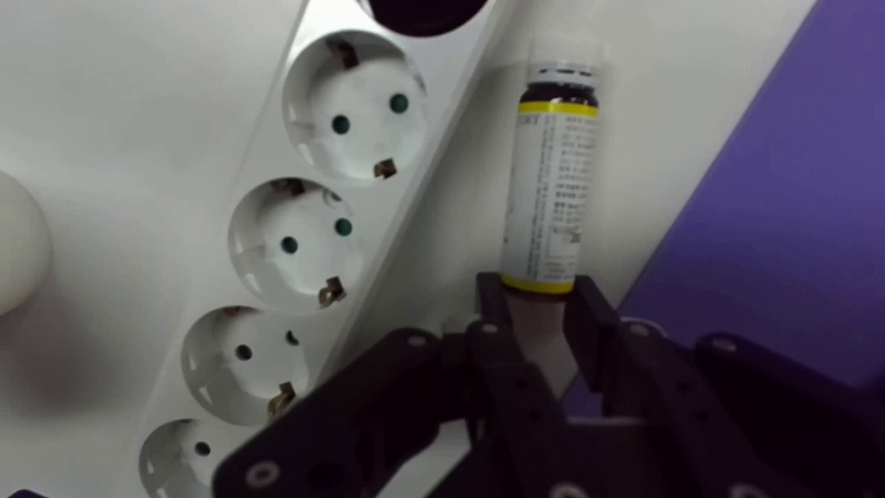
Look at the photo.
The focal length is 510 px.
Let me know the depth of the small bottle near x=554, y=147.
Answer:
15.1cm
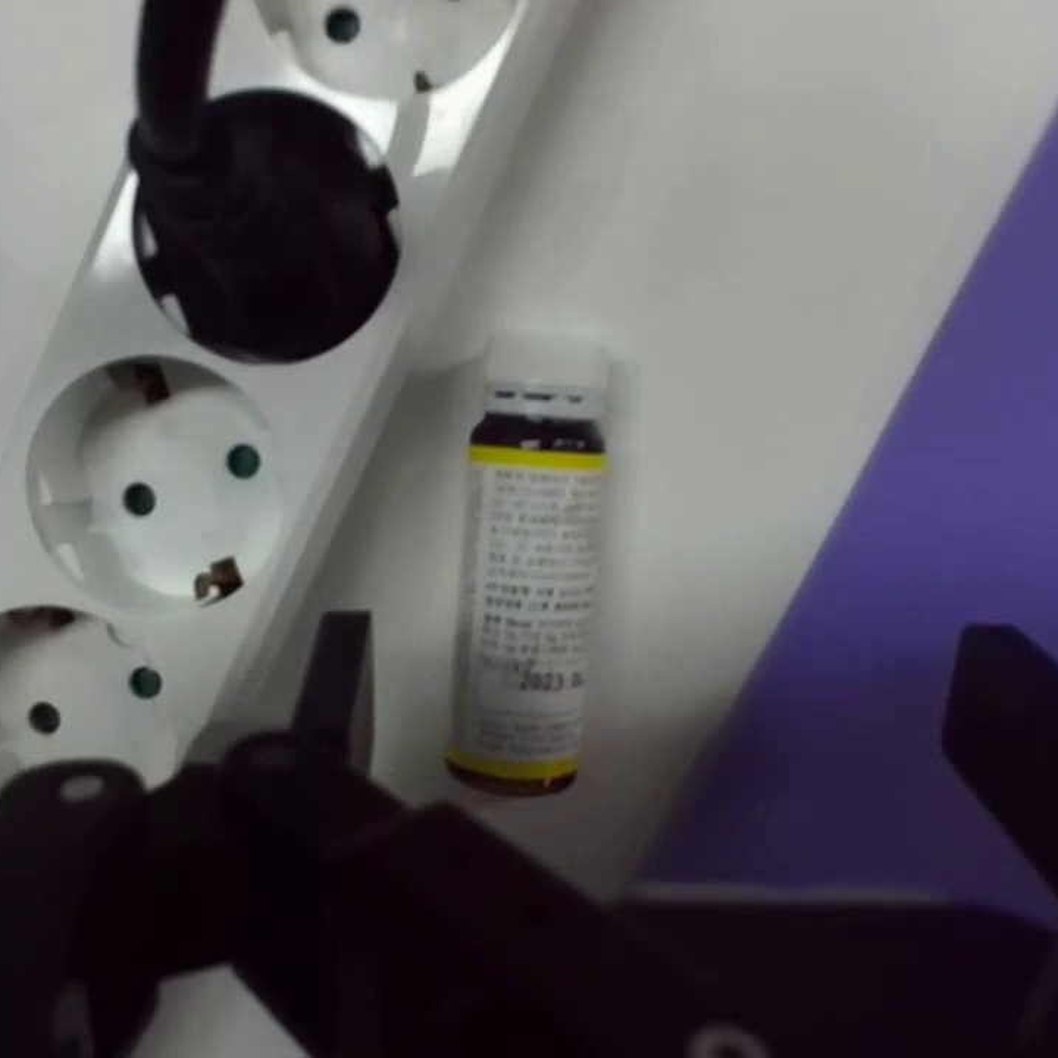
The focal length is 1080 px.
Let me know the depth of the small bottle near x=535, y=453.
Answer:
17.7cm
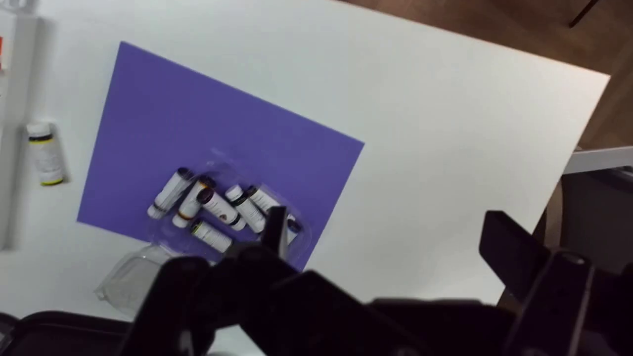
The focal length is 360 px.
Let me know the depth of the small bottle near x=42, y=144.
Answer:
43.9cm
